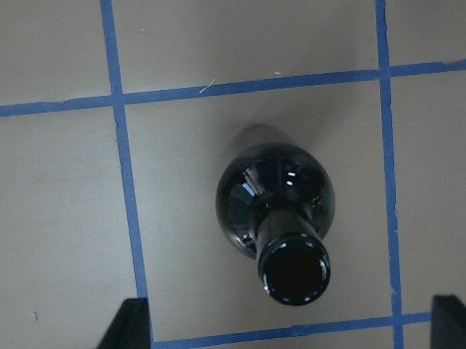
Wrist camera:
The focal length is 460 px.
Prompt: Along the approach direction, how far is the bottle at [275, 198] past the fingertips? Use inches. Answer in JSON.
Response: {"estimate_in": 3.4}

